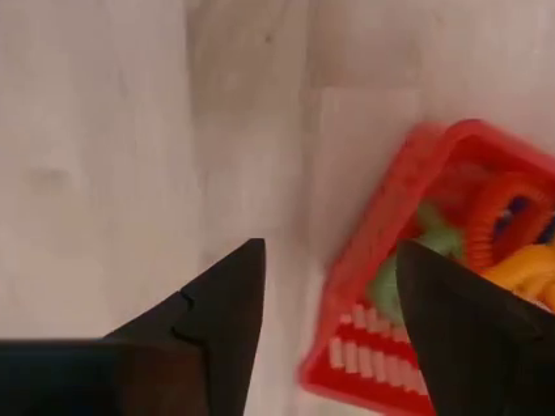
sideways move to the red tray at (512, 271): 68mm right
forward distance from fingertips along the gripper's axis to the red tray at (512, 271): 40mm
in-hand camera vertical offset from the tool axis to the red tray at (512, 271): 30mm down
